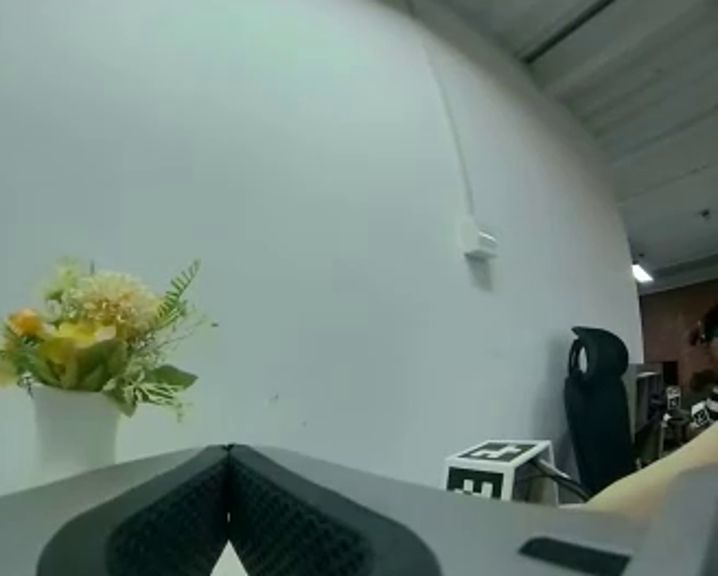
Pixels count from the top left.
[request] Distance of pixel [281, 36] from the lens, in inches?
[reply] 25.9 in or so.
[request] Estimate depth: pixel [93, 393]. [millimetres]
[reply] About 165 mm.
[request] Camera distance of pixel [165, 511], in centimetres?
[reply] Approximately 5.7 cm.
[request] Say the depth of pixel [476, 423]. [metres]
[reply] Depth: 0.770 m.
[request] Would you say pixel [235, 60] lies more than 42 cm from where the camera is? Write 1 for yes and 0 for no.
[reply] 1
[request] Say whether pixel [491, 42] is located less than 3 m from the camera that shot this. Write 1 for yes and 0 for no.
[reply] 1
